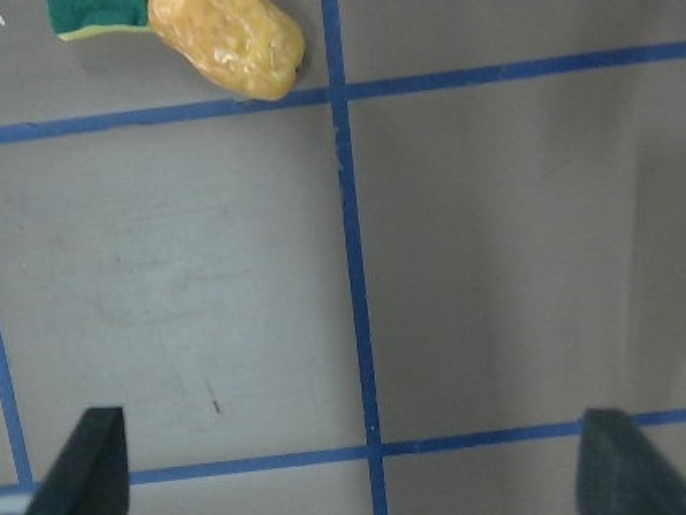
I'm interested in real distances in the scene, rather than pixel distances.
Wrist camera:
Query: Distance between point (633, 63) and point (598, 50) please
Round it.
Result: 2 cm
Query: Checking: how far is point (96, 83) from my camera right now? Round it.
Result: 45 cm
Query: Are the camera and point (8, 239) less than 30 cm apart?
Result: no
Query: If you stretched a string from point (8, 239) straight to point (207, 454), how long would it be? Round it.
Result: 19 cm
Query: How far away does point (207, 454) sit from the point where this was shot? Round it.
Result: 51 cm
